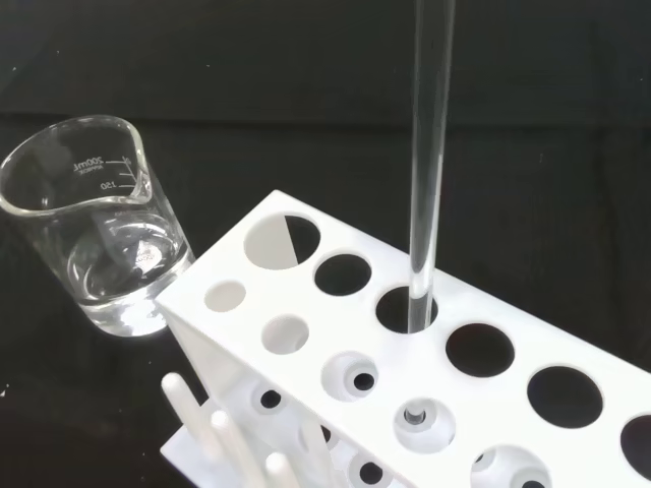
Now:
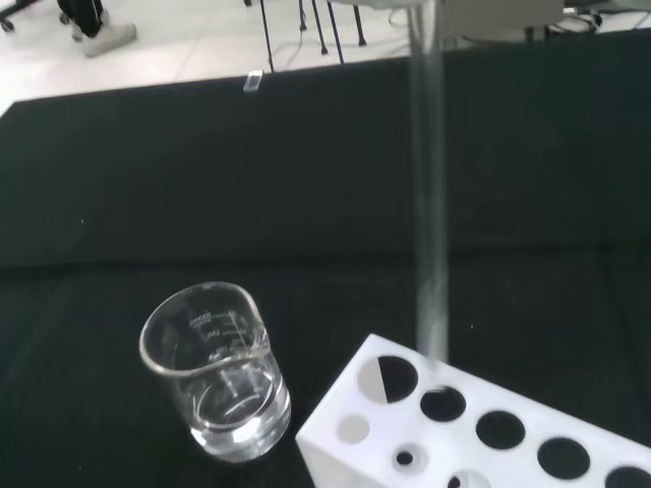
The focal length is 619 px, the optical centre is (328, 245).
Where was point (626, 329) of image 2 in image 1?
[608, 228]
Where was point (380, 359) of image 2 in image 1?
[287, 220]
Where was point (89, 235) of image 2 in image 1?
[16, 83]
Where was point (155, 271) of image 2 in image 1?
hidden
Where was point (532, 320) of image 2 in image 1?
[498, 210]
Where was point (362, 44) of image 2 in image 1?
out of view
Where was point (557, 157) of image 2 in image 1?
[565, 33]
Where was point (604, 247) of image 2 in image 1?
[600, 135]
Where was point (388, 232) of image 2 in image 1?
[350, 103]
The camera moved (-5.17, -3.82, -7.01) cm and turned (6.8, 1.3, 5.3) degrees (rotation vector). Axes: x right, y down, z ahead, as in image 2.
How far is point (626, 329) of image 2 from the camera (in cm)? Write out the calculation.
Match in image 1: (608, 228)
Lens distortion: small
With the camera's turn undone = (608, 228) rotated by (-6.8, -1.3, -5.3) degrees = (592, 276)
Shift in y = 276 − 329 = -53 px
Pixels from centre = 276 − 245 = 31 px
Depth = (focal length × move down − pixels from centre × move ahead) / shift = (619 × (-3.82) − 31 × (-7.01)) / (-53) = (-2364.58 − (-217.31)) / (-53) = -2147.27 / (-53) = 40.5 cm
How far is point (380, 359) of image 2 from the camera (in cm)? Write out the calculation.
Match in image 1: (287, 220)
Lens distortion: small
With the camera's turn undone = (287, 220) rotated by (-6.8, -1.3, -5.3) degrees = (274, 298)
Shift in x = 274 − 380 = -106 px
Pixels from centre = 274 − 328 = -54 px
Depth = (focal length × move right − pixels from centre × move ahead) / shift = (619 × (-5.17) − (-54) × (-7.01)) / (-106) = (-3200.23 − 378.54) / (-106) = -3578.77 / (-106) = 33.8 cm
